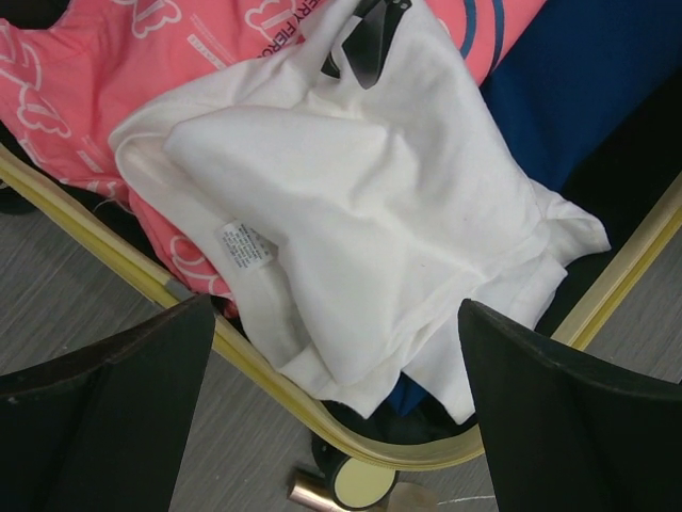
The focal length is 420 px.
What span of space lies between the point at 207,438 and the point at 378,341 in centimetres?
18.4

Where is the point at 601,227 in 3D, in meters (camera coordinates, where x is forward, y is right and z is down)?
(0.267, 0.168, -0.020)

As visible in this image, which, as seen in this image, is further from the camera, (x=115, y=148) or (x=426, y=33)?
(x=115, y=148)

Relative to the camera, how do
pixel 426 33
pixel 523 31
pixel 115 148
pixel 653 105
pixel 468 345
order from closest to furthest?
1. pixel 468 345
2. pixel 426 33
3. pixel 115 148
4. pixel 523 31
5. pixel 653 105

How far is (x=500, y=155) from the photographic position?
23.4cm

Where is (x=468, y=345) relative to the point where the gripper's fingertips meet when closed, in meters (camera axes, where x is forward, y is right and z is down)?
(-0.013, 0.044, 0.012)

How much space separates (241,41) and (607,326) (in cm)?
38.1

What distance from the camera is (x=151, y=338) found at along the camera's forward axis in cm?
10.1

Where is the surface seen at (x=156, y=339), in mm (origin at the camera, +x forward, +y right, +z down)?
(103, -46, 20)

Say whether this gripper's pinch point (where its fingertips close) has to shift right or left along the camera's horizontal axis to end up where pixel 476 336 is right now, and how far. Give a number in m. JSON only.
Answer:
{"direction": "right", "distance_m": 0.044}

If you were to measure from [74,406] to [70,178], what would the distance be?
20.6 cm

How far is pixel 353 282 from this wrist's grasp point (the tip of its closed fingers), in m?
0.081

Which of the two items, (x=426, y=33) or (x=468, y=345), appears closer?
(x=468, y=345)

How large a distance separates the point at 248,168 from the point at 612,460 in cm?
19.4

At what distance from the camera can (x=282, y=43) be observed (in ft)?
0.848

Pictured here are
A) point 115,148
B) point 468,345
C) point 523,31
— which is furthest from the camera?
point 523,31

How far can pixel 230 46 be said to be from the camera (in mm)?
254

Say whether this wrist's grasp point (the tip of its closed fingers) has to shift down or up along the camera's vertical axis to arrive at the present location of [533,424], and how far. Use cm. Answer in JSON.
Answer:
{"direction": "down", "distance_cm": 2.0}

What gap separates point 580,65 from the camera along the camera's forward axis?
272 millimetres

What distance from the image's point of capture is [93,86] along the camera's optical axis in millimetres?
261

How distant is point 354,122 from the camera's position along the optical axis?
0.794 feet

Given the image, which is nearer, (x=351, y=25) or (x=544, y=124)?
(x=351, y=25)

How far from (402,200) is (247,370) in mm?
131

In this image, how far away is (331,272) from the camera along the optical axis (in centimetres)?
22.2

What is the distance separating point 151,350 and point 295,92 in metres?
0.191

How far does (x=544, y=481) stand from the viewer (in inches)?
3.45

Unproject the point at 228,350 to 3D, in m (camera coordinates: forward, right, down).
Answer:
(0.220, -0.059, 0.049)
